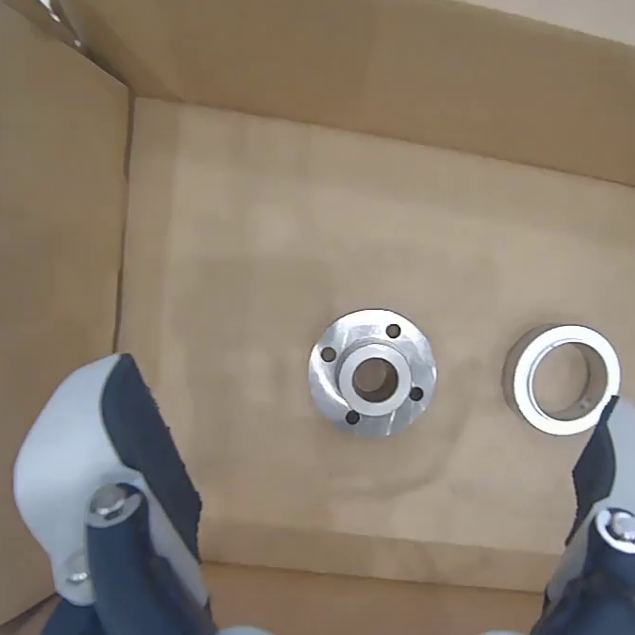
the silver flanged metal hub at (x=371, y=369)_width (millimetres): 56
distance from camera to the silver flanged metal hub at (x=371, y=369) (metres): 0.20
